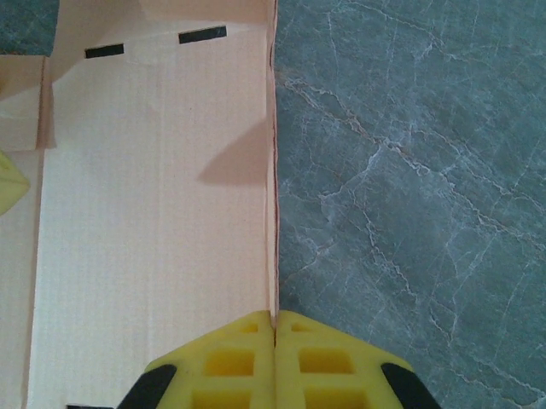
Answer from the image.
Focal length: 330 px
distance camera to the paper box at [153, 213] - 0.123m.
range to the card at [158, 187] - 0.123m.
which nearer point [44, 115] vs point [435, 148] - Point [44, 115].
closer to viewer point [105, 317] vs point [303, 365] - Point [303, 365].
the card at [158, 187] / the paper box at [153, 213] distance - 0.010m.
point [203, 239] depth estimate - 0.120m.
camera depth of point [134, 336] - 0.124m.
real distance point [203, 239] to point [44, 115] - 0.084m.
